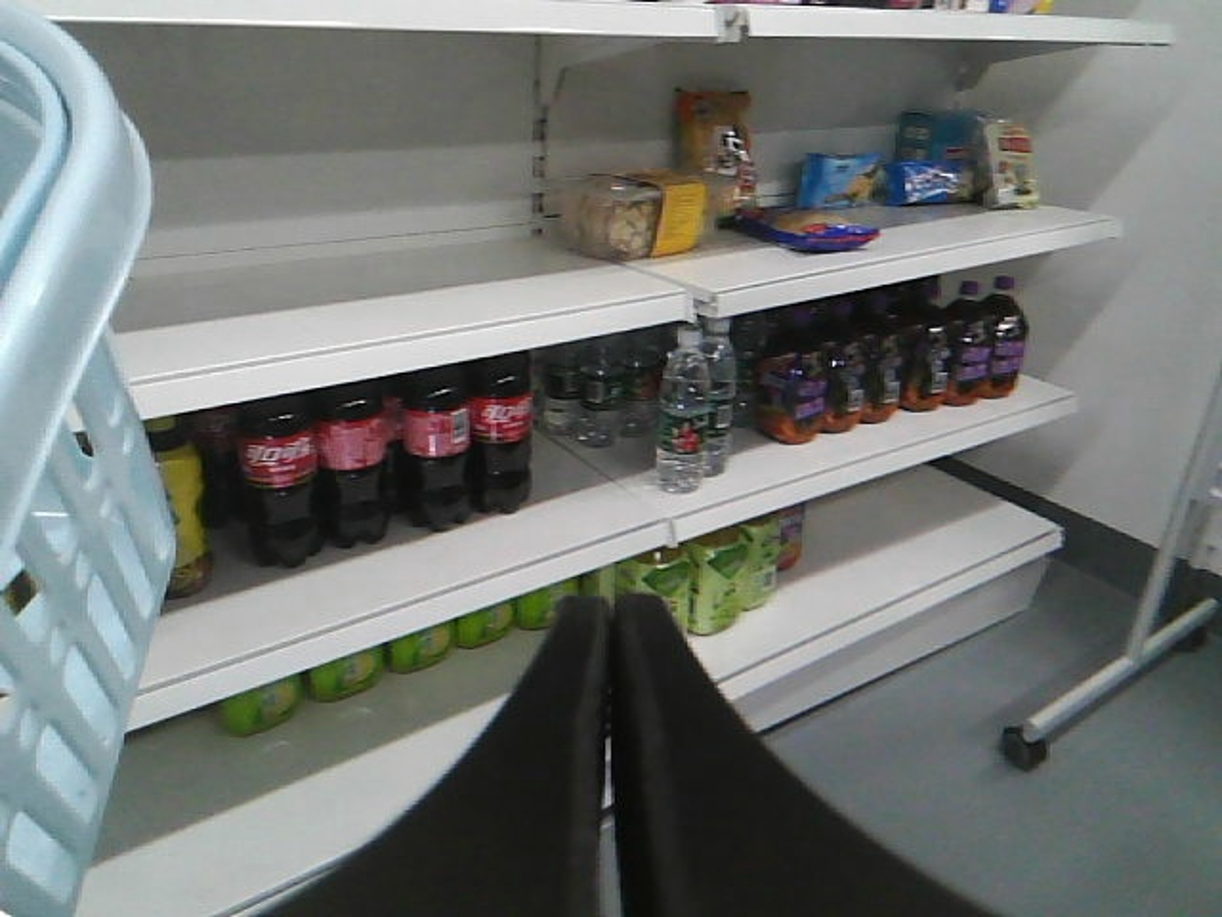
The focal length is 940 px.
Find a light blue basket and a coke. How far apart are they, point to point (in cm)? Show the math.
Light blue basket: at (86, 530), depth ~ 20.0 cm
Coke: at (277, 453), depth ~ 99.1 cm
Difference in the image plane ~ 23.3 cm
Depth difference = 99.1 - 20.0 = 79.1 cm
Distance = sqrt(difference in the image plane**2 + depth difference**2) = sqrt(23.3**2 + 79.1**2) = 82.5 cm
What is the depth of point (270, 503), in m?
1.011
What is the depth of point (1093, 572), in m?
1.911
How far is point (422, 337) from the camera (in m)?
0.897
